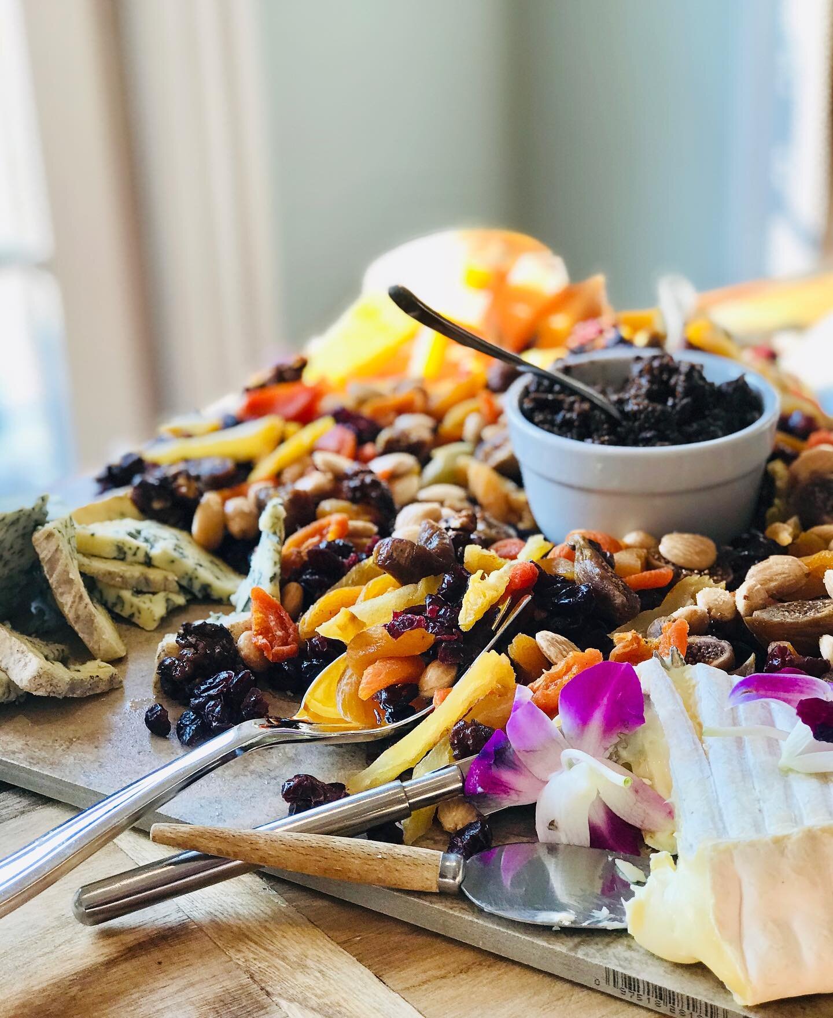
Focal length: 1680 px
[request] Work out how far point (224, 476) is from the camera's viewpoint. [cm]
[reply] 68.5 cm.
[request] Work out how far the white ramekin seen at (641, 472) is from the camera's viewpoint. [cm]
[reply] 59.6 cm.
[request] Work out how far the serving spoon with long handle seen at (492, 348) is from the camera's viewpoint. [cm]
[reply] 61.2 cm.
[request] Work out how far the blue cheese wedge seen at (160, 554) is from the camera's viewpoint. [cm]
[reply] 62.1 cm.
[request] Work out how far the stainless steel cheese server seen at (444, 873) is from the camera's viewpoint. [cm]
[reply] 46.7 cm.
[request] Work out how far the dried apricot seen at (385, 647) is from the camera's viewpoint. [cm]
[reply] 54.1 cm.
